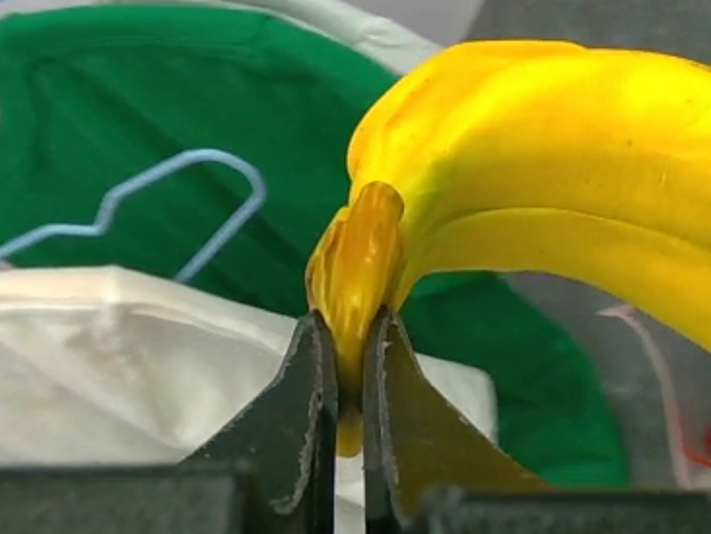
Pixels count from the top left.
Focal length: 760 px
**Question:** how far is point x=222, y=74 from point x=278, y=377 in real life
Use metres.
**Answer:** I get 0.257 metres.

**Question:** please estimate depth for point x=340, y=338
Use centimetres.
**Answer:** 12.9 centimetres.

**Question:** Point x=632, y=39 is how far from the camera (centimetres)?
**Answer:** 74.0 centimetres, roughly.

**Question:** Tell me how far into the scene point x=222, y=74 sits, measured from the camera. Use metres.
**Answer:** The camera is 0.341 metres from point x=222, y=74.

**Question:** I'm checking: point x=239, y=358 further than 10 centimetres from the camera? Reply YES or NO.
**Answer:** YES.

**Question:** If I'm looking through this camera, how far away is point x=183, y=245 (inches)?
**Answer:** 19.2 inches.

